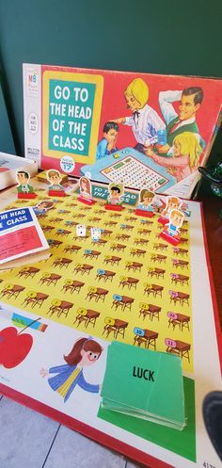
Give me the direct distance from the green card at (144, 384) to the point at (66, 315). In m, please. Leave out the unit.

0.123

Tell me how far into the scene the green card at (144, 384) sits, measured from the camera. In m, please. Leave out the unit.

0.285

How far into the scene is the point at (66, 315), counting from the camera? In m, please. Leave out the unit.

0.351

